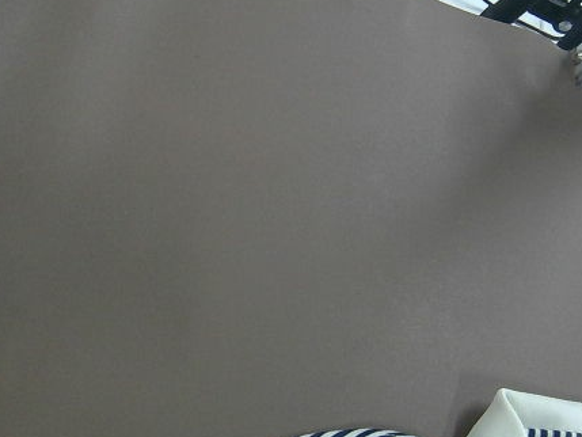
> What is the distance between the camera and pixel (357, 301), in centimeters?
roughly 33.5 cm
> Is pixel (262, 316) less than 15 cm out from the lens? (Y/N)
N
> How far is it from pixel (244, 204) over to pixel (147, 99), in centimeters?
roughly 7.9 cm
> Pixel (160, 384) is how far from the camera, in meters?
roughly 0.290 m
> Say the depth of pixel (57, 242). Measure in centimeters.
roughly 30.4 cm
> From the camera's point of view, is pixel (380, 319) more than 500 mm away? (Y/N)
N
